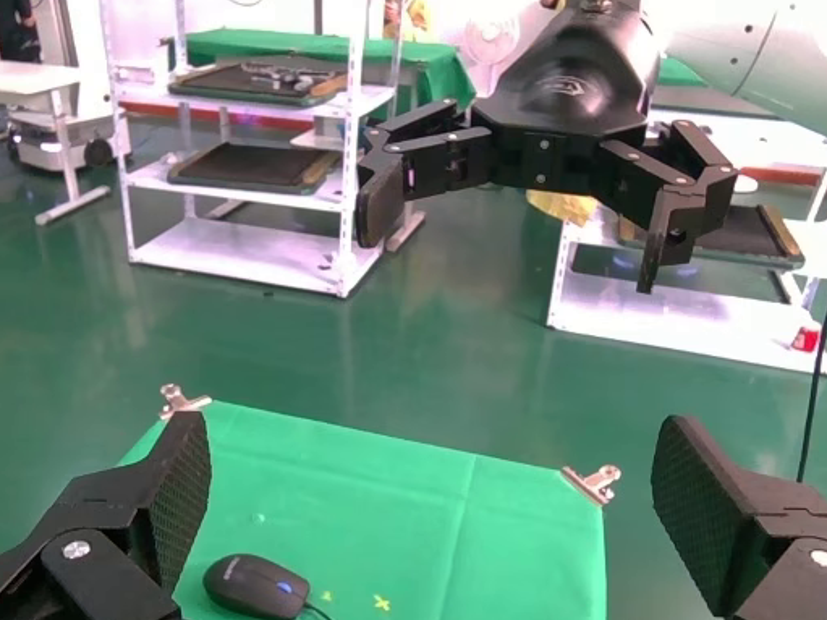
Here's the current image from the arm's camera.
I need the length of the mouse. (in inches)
3.9in

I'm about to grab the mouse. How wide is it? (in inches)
2.1in

